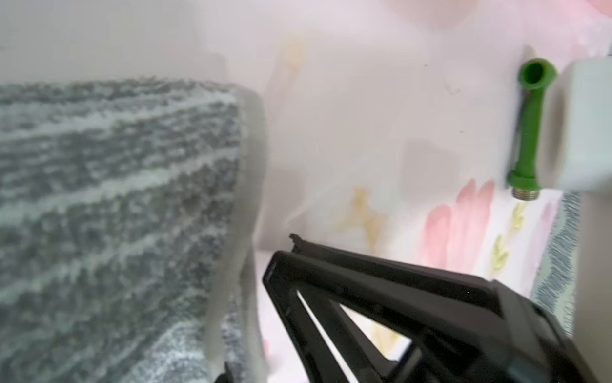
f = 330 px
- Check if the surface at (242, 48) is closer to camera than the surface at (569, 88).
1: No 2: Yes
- 1: No
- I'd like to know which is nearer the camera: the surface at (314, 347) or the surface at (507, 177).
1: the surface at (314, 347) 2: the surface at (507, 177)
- 1: the surface at (314, 347)
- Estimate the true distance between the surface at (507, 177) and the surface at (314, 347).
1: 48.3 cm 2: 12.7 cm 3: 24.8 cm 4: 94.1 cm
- 3: 24.8 cm
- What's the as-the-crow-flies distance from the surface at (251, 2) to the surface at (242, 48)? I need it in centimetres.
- 1.4 cm
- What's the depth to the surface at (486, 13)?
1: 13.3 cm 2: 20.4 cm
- 2: 20.4 cm
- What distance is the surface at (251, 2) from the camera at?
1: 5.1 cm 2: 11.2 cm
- 2: 11.2 cm
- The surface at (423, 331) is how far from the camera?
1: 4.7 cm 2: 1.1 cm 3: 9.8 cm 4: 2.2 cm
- 3: 9.8 cm
